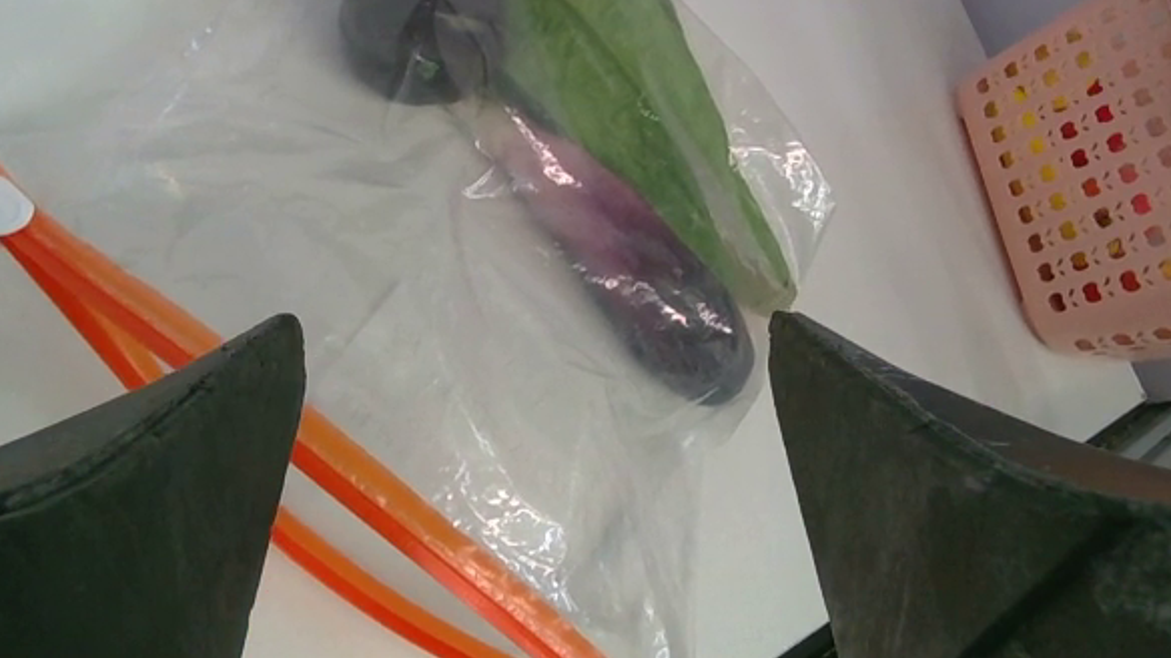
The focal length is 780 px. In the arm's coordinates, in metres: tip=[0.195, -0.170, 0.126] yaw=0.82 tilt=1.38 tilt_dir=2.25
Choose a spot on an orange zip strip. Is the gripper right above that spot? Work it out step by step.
Orange zip strip: at (121, 315)
Spot straight below the gripper: (318, 443)
Gap right in the image: about -0.064 m
Gap up in the image: about 0.017 m
Image right, in the arm's axes = (cos(yaw), sin(yaw)) = (cos(0.82), sin(0.82)) = (0.682, 0.731)
Image up, in the arm's axes = (-sin(yaw), cos(yaw)) = (-0.731, 0.682)
Move = gap right * image right + gap up * image up = -0.064 * (0.682, 0.731) + 0.017 * (-0.731, 0.682) = (-0.056, -0.035) m
Goal = tip + move = (0.195, -0.170) + (-0.056, -0.035) = (0.139, -0.205) m
Length of the move = sqrt((-0.056)^2 + (-0.035)^2) = 0.066 m
Lined up (within 0.02 m)? 0.066 >= 0.02, so no
